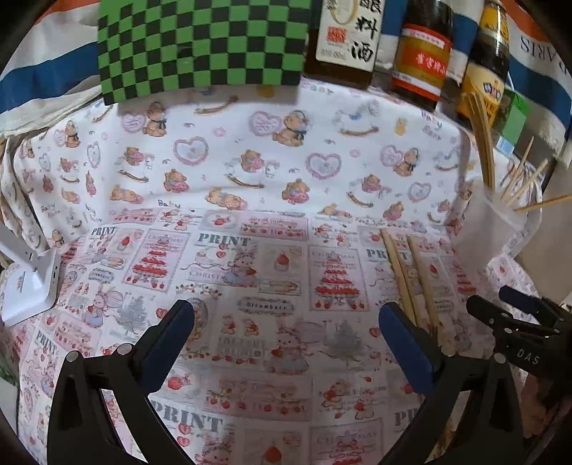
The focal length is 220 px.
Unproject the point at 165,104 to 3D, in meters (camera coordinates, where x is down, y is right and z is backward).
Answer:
(-0.122, -0.108, -0.150)

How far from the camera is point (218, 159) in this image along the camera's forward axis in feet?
0.65

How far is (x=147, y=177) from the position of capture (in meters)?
0.20

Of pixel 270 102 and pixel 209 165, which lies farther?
pixel 209 165

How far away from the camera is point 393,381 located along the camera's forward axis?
12.9 centimetres

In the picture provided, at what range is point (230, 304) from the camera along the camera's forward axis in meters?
0.17

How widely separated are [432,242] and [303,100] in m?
0.23

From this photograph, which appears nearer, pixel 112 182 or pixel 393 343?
pixel 393 343

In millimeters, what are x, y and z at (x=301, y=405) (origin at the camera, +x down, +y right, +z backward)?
(113, 11, -117)

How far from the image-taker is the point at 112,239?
20.0 centimetres

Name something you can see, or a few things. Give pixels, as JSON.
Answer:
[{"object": "green checkered box", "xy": [200, 47]}, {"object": "small green carton", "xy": [511, 122]}, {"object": "translucent plastic cup", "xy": [490, 222]}]

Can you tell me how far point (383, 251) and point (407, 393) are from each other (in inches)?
5.97

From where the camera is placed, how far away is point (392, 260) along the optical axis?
21.7 centimetres

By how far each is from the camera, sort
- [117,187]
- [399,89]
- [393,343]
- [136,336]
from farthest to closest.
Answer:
[117,187] > [399,89] > [136,336] > [393,343]

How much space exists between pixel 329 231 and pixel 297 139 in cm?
10.5

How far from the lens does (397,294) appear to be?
0.613 ft

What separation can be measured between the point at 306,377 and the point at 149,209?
0.25 metres

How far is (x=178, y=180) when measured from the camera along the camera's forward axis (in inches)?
8.32
